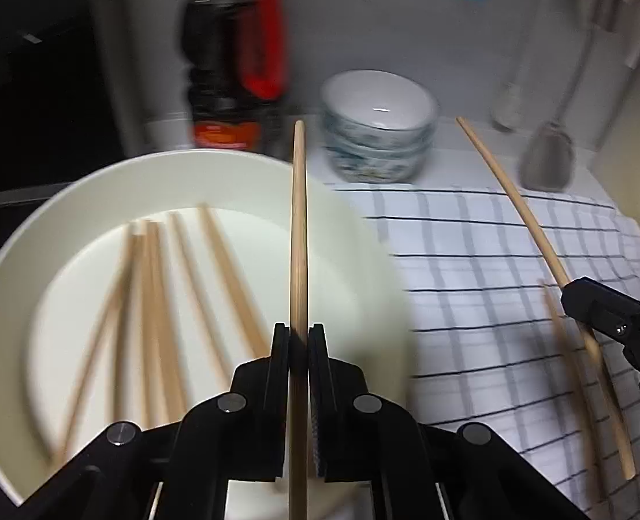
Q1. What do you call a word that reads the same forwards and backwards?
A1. a palindrome

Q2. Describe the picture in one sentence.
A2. A black gripper holds a wooden chopstick upright in front of a large pale basin with more chopsticks in it, with a checked cloth and small bowls on the counter nearby.

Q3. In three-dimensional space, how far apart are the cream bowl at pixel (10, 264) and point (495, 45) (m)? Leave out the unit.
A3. 0.548

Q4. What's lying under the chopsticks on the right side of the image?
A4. a white cloth with dark grid lines

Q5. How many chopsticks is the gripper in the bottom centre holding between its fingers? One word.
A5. One

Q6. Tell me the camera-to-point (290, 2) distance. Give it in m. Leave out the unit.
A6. 0.297

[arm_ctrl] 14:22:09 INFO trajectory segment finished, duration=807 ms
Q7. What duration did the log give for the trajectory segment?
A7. 807 ms

